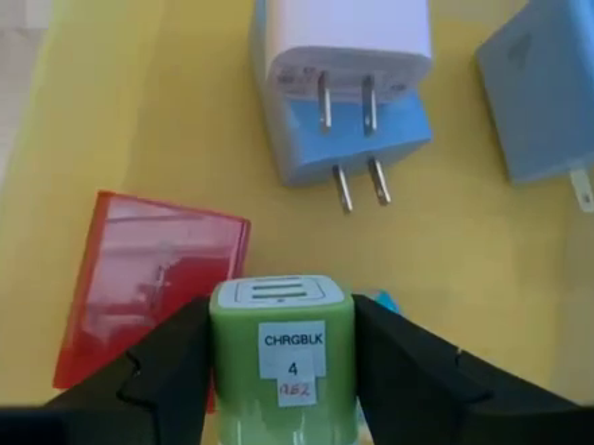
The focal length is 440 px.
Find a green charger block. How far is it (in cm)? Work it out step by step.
Pixel: (282, 316)
Opposite edges: (214, 379), (355, 375)
Apparent size = √((355 - 214)² + (379 - 375)²) = 141 px
Physical size ≈ 2.9 cm
Distance from the camera = focal length × physical size / apparent size = 440 × 2.9 / 141 = 9.0 cm
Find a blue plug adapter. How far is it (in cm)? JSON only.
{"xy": [575, 62], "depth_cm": 13.0}
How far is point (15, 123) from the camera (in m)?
0.149
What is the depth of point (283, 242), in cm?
15.4
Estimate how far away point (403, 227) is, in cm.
16.0
